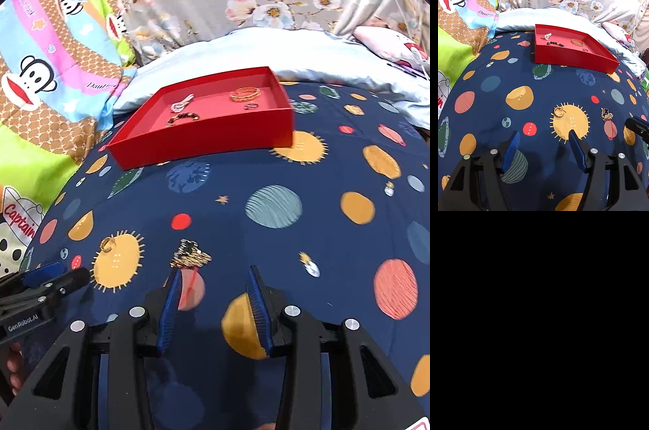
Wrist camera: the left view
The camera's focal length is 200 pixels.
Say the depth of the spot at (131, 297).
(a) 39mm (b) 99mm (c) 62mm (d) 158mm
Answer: (d)
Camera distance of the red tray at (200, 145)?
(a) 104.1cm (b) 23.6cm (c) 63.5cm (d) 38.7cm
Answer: (b)
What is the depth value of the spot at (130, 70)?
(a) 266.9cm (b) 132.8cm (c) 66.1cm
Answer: (c)
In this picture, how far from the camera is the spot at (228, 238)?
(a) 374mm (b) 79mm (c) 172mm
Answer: (c)
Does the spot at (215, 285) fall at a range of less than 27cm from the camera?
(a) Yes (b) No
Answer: (a)
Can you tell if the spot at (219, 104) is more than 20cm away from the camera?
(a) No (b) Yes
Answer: (b)
